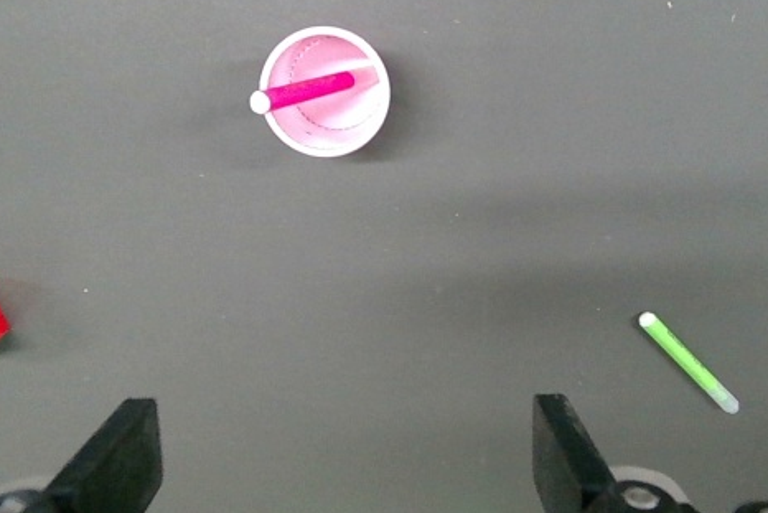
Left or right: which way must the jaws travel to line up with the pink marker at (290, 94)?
Easy: left.
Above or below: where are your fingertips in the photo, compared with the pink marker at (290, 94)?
In the photo, the fingertips are below the pink marker at (290, 94).
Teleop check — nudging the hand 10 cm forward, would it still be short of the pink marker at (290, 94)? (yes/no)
Yes.
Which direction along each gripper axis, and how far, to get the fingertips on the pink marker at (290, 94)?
Move 5.8 cm left, 10.8 cm up and 29.0 cm forward.
